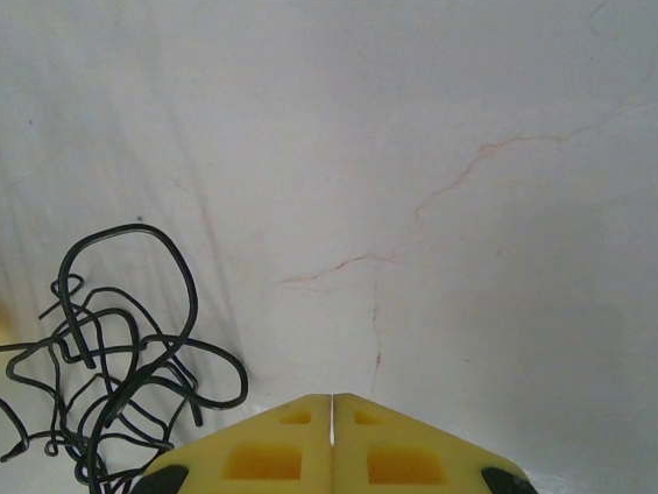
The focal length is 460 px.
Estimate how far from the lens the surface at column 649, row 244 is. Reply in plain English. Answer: The surface at column 649, row 244 has a depth from the camera of 4.8 inches.
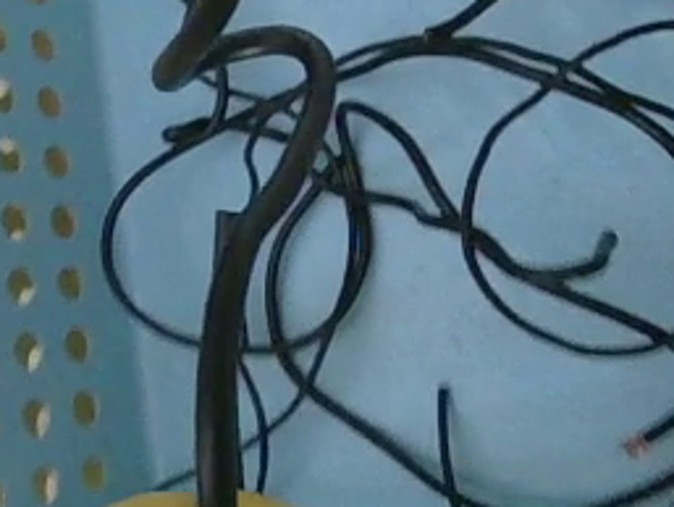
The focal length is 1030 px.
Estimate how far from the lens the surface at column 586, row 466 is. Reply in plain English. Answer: The surface at column 586, row 466 has a depth from the camera of 8.1 inches.
